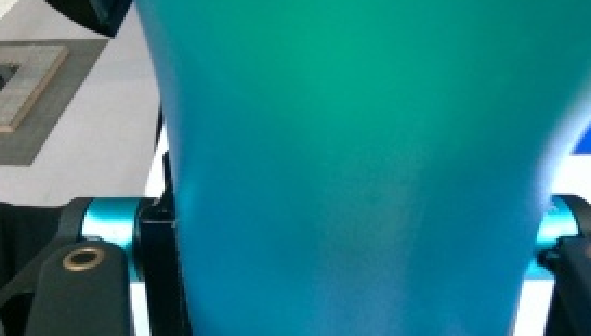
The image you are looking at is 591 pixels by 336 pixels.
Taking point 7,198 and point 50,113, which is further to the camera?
point 50,113

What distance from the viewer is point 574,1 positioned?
4.4 centimetres

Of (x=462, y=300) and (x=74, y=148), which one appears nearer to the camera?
(x=462, y=300)

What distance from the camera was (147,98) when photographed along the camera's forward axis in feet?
5.240

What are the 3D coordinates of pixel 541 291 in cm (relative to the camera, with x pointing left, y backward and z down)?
(-10.2, -20.4, 5.1)

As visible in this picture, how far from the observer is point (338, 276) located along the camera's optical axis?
6.2 cm

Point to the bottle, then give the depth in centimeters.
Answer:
(349, 154), 5.2 centimeters

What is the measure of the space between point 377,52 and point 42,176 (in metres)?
1.521

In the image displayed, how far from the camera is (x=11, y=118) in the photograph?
1.574 m

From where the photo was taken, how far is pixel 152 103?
158.1 cm

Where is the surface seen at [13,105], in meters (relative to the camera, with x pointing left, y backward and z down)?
(1.021, -1.629, -0.227)

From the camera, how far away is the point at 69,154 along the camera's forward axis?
1.418 m

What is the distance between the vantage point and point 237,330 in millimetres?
73

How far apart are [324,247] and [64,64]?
6.620 ft

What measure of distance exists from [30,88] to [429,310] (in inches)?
76.77

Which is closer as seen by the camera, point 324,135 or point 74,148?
point 324,135

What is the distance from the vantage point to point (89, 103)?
5.281 feet

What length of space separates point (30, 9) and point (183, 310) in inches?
101.60
